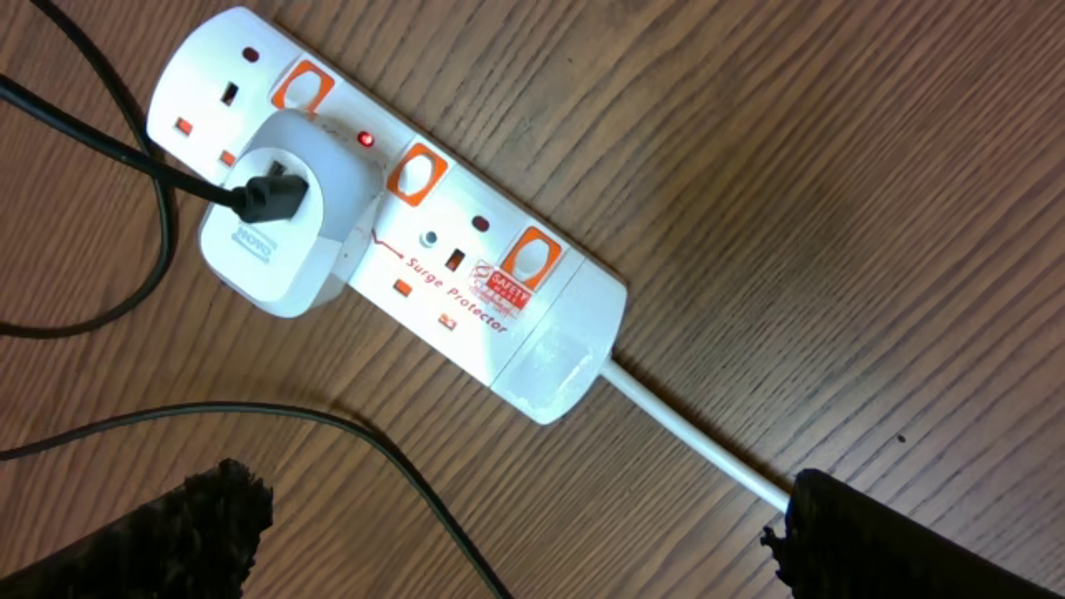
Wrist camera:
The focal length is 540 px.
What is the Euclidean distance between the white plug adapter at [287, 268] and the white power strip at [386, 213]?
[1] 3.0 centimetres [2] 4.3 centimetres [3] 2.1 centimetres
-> [2]
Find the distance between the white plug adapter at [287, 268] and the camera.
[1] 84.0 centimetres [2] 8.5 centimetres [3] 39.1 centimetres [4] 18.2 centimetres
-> [4]
